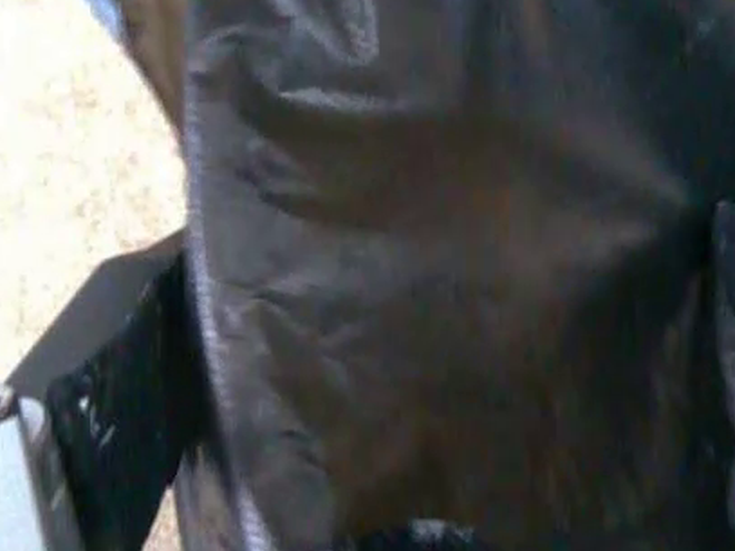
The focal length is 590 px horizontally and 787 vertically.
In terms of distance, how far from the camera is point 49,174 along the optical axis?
1.100 feet

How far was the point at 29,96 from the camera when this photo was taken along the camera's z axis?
1.115 feet

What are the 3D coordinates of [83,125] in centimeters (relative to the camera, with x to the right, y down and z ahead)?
(-15.8, -6.4, 34.2)

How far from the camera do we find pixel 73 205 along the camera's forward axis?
33.5cm

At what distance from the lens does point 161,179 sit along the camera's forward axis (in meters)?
0.344

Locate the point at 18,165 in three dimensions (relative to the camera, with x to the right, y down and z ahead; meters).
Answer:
(-0.187, -0.045, 0.334)

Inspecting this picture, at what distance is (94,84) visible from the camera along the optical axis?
0.347 m

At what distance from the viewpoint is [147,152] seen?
0.346 m

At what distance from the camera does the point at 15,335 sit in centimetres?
32.0

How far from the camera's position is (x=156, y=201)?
0.342 meters

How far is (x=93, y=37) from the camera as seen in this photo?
350mm

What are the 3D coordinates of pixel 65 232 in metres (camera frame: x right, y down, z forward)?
(-0.161, -0.018, 0.332)

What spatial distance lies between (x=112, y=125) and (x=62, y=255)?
6.0 centimetres
